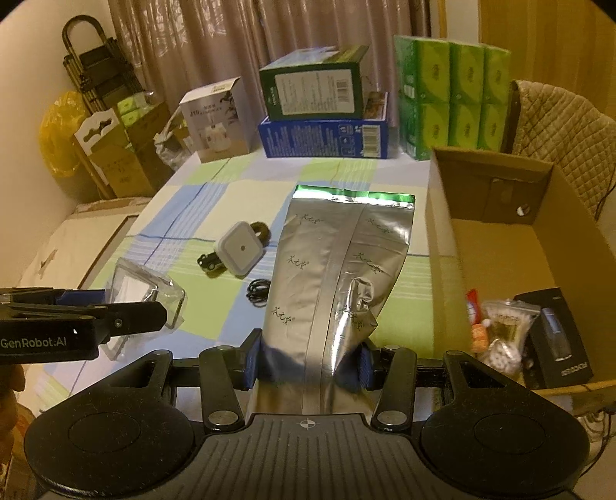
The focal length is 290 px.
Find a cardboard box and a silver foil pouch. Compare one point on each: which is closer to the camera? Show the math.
Cardboard box: pixel (496, 162), depth ≈ 32.8 cm
Silver foil pouch: pixel (339, 269), depth ≈ 12.8 cm
Depths: 12.8 < 32.8
Closer: silver foil pouch
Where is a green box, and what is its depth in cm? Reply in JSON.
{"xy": [314, 89], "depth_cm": 48.8}
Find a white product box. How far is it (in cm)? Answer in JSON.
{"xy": [219, 119], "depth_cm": 59.4}
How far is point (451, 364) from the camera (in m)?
0.079
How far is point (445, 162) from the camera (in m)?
0.357
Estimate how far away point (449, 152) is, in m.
0.343
